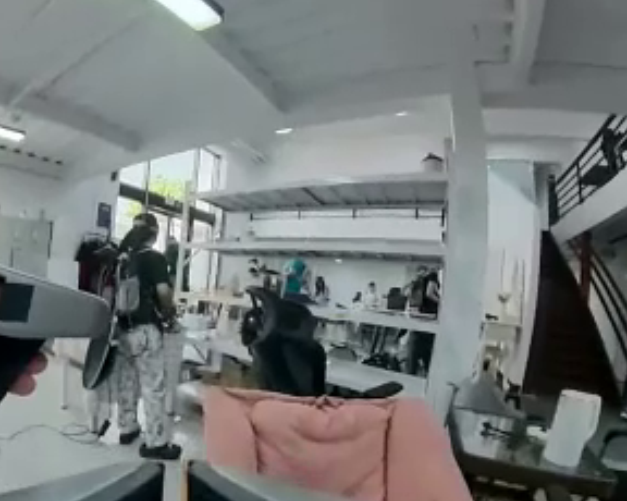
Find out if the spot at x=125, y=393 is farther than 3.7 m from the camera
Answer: no
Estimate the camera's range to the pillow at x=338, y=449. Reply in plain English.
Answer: The pillow at x=338, y=449 lies at roughly 0.7 m from the camera.
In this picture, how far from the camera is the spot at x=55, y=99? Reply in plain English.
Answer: The distance between the lens and the spot at x=55, y=99 is 2.5 m.
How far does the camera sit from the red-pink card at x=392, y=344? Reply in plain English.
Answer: No red-pink card in view, so I can't say.
